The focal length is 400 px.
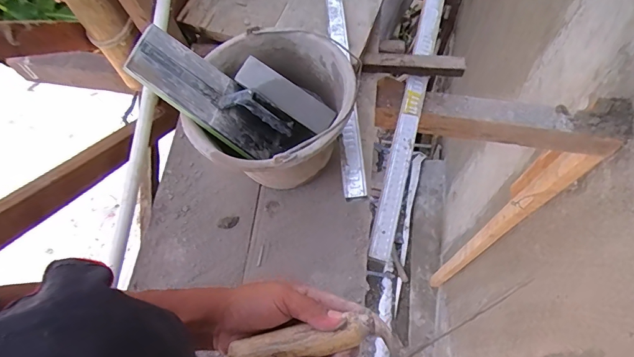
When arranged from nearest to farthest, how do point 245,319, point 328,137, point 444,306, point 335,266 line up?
1. point 245,319
2. point 328,137
3. point 335,266
4. point 444,306

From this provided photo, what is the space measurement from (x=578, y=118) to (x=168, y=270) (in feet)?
2.573

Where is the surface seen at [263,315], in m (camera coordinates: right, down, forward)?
(-0.050, 0.129, 0.380)

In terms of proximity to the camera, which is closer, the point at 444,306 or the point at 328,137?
the point at 328,137

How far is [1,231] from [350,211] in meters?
0.500

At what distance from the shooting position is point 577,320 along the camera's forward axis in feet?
2.697

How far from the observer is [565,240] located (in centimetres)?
91.2

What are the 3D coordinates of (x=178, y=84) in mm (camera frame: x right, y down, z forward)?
(-193, -131, 566)

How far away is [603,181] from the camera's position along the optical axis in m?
0.799

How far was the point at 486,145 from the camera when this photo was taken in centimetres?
173.8

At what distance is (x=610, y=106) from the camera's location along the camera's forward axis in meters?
0.751

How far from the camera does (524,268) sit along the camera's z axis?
1.082 meters

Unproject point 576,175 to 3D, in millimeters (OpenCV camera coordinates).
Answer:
(569, -6, 888)

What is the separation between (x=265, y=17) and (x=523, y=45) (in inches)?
43.02

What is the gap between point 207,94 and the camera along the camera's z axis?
1.972 feet

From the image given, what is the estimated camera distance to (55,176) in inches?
24.86

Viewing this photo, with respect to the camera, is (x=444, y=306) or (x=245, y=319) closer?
(x=245, y=319)

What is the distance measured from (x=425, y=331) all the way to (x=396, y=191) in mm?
1623

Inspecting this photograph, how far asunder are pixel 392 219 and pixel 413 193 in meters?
1.990

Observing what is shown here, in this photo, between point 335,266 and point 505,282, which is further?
point 505,282

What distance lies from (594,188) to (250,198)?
695 millimetres

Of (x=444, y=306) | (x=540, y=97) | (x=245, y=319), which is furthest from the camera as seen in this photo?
(x=444, y=306)

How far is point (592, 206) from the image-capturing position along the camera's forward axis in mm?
822
